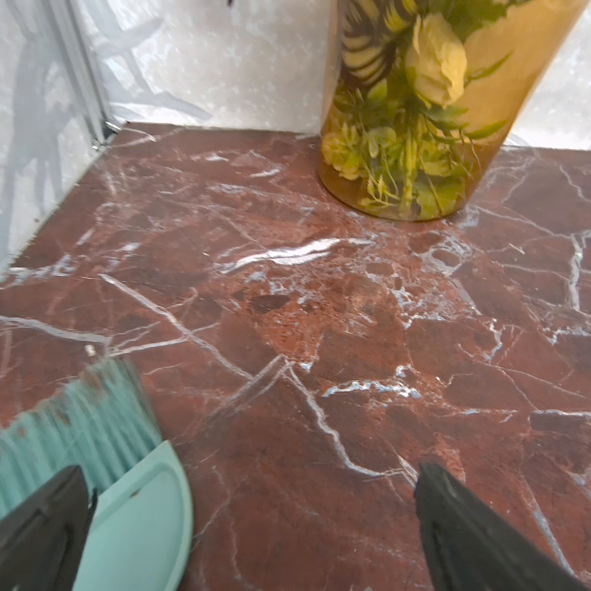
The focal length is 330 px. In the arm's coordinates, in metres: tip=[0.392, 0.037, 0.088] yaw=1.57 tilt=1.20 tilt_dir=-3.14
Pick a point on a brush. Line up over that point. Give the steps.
Brush: pixel (92, 427)
Spot straight below the gripper: (253, 530)
Error right in the picture ≈ -0.084 m
Error up in the picture ≈ 0.041 m
Picture right, in the arm's axes = (cos(yaw), sin(yaw)) = (cos(1.57), sin(1.57)) = (0.001, 1.000)
Picture up, in the arm's axes = (-sin(yaw), cos(yaw)) = (-1.000, 0.001)
Move = error right · picture right + error up · picture up = -0.084 · (0.001, 1.000) + 0.041 · (-1.000, 0.001) = (-0.041, -0.084) m
New position = tip + move = (0.392, 0.037) + (-0.041, -0.084) = (0.351, -0.047) m
Distance to move = √((-0.041)² + (-0.084)²) = 0.093 m
Lined up already (within 0.02 m)? 0.093 ≥ 0.02, so no
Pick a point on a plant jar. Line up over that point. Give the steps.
Plant jar: pixel (434, 66)
Spot straight below the gripper: (253, 530)
Error right in the picture ≈ 0.117 m
Error up in the picture ≈ 0.209 m
Picture right, in the arm's axes = (cos(yaw), sin(yaw)) = (cos(1.57), sin(1.57)) = (0.001, 1.000)
Picture up, in the arm's axes = (-sin(yaw), cos(yaw)) = (-1.000, 0.001)
Move = error right · picture right + error up · picture up = 0.117 · (0.001, 1.000) + 0.209 · (-1.000, 0.001) = (-0.209, 0.117) m
New position = tip + move = (0.392, 0.037) + (-0.209, 0.117) = (0.183, 0.154) m
Distance to move = √((-0.209)² + 0.117²) = 0.240 m
Lined up already (within 0.02 m)? 0.240 ≥ 0.02, so no
